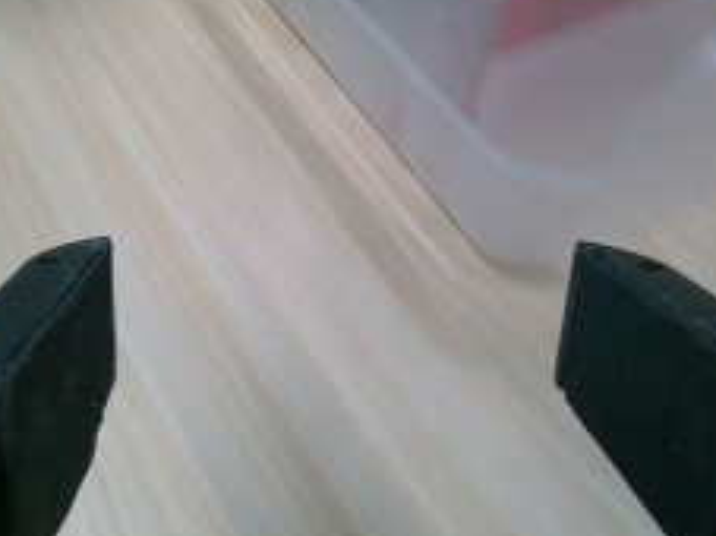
Based on this photo, what's the distance between the bin located at <550, 149> and point <455, 326>?
Straight-line distance, the bin located at <550, 149> to point <455, 326>: 6.1 cm.
Need the farther of point <29, 332> and point <477, 386> from the camera.
Seen from the camera, of point <29, 332> and point <477, 386> the further one is point <477, 386>.
How far away from the viewer does the bin located at <550, 149> sit?
The estimated depth of the bin located at <550, 149> from the camera is 21.2 cm.
what is distance of point <455, 326> to the camera
From the lens, point <455, 326> is about 20.0 cm away.
I need the actual distance from point <477, 386> to point <29, 332>, not the on-screen one.
In the real scene, point <477, 386> and point <29, 332> are separated by 14.1 cm, point to point.
